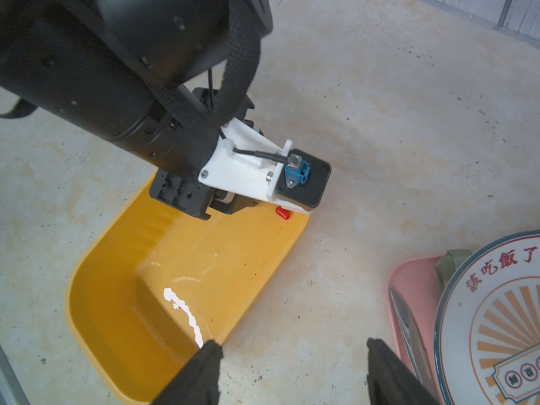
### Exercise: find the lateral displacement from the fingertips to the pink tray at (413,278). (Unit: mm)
120mm right

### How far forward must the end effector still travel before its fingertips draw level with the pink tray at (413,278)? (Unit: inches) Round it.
5in

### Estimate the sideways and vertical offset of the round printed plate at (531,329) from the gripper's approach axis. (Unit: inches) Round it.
8in right, then 3in down

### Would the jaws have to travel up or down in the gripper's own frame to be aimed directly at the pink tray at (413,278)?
down

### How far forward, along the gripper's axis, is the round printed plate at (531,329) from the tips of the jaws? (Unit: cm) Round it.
8cm

